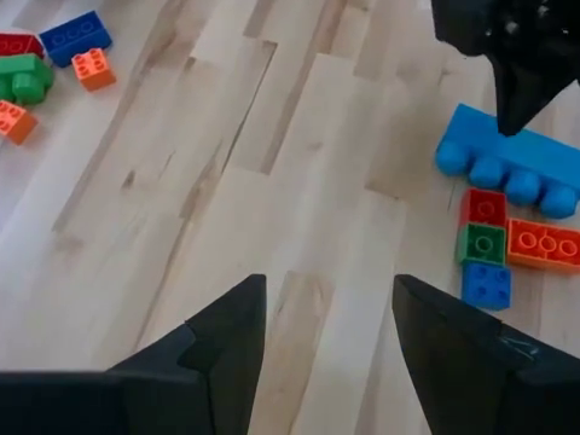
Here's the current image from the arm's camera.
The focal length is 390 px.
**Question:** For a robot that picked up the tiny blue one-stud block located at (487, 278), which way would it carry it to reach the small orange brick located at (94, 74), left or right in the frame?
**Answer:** Left

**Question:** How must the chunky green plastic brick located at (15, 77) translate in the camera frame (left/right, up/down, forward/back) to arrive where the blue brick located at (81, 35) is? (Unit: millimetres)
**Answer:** Right by 51 millimetres, then up by 55 millimetres, then forward by 27 millimetres

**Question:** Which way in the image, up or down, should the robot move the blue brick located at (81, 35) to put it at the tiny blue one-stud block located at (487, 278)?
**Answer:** Down

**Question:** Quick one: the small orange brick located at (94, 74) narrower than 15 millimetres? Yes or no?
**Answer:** No

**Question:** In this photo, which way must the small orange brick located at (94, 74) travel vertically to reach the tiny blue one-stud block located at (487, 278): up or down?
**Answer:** Down

